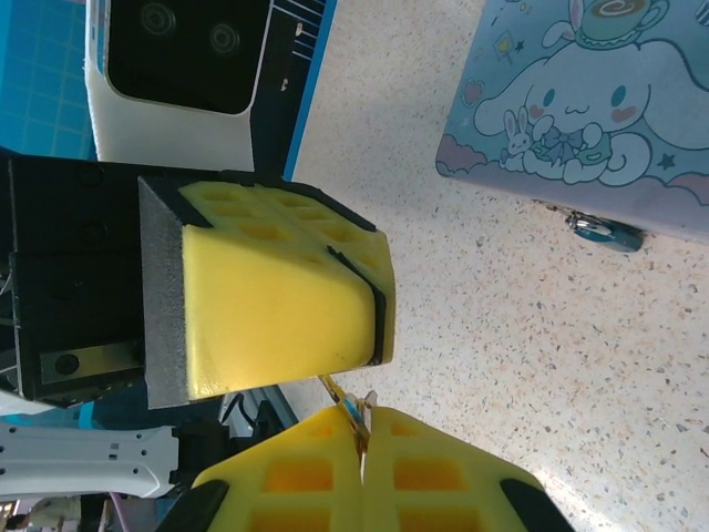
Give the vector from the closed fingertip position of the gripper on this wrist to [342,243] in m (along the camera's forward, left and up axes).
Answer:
(0.001, 0.004, 0.040)

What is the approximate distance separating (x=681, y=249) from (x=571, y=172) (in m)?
0.078

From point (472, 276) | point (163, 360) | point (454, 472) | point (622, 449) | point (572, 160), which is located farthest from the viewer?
point (472, 276)

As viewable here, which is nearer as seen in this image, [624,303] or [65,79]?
[624,303]

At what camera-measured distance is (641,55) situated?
0.545ft

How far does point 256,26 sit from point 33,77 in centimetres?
66.7

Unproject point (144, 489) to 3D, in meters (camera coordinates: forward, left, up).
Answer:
(0.443, 0.218, -0.226)

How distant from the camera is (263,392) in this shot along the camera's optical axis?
0.650 metres

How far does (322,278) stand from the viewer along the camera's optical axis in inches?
3.04

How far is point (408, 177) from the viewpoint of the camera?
1.395 ft

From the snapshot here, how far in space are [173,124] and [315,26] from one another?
720 millimetres

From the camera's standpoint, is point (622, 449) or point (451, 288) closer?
point (622, 449)

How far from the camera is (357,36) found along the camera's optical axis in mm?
586

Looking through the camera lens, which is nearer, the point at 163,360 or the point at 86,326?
the point at 163,360

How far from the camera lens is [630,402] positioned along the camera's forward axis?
0.718 ft

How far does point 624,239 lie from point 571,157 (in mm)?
64

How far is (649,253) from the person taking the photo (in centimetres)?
22.3

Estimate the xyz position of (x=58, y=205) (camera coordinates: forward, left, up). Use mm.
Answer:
(110, 76, 17)

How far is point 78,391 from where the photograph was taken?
12.7 centimetres

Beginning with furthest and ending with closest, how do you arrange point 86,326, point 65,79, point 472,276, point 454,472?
point 65,79, point 472,276, point 86,326, point 454,472

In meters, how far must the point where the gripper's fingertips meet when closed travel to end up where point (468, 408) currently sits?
0.241

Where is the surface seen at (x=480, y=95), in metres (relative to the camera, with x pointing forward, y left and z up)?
(0.242, -0.070, 0.098)

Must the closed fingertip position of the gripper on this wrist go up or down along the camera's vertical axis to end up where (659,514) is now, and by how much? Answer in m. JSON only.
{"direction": "down", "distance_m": 0.079}

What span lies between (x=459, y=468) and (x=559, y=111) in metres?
0.181

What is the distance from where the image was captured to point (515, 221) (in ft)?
0.991

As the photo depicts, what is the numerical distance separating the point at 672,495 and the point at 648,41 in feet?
0.646

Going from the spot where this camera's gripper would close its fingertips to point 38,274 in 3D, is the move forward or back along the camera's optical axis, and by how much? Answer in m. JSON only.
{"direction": "forward", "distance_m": 0.018}
